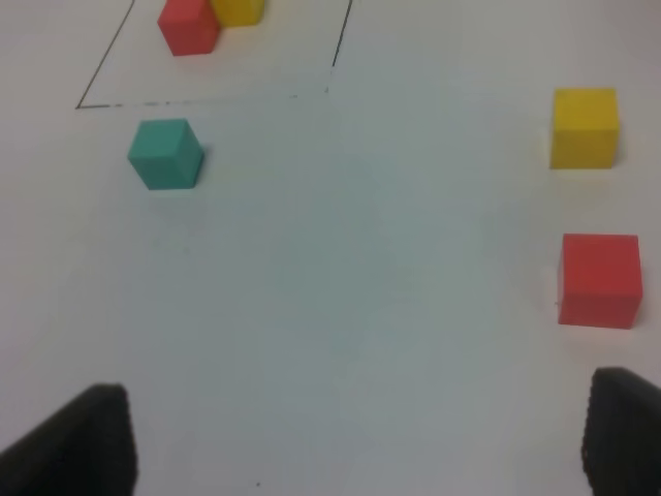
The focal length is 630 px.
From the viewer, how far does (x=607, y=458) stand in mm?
111

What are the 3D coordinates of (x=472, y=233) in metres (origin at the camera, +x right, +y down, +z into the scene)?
(0.089, -0.010, 0.402)

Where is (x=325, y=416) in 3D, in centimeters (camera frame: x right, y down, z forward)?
(-0.4, 9.1, 34.1)

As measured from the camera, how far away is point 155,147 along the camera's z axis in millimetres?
444

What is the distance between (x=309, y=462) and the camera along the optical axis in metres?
0.33

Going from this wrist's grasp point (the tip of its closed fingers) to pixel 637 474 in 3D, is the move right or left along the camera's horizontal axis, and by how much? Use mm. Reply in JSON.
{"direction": "right", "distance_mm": 46}

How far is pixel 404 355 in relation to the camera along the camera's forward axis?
1.170 ft

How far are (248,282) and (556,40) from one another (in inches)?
12.41

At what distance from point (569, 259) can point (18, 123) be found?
0.46 meters

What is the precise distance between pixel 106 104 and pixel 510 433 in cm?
41.9

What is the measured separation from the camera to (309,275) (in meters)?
0.40

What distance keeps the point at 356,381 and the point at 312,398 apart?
0.03 metres

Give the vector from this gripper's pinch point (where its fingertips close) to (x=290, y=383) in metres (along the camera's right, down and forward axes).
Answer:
(-0.026, 0.047, 0.236)

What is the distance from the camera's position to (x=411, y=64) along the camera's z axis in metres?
0.52

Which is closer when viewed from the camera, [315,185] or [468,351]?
[468,351]

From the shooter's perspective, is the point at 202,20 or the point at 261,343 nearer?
the point at 261,343

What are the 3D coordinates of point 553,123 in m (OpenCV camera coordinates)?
(0.140, -0.080, 0.403)

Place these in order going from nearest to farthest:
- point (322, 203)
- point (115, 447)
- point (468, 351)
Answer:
1. point (115, 447)
2. point (468, 351)
3. point (322, 203)

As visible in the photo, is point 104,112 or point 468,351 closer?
point 468,351

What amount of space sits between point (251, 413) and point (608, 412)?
264mm

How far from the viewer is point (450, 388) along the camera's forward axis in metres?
0.34

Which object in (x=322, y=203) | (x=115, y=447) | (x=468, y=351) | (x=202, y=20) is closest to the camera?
(x=115, y=447)

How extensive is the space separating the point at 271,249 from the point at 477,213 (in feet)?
0.45

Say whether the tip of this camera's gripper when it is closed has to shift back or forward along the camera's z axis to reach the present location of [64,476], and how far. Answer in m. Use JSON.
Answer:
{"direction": "back", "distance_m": 0.028}

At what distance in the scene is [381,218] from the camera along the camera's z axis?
0.42 meters

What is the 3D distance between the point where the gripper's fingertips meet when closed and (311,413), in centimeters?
23.2

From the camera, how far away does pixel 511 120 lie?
1.506ft
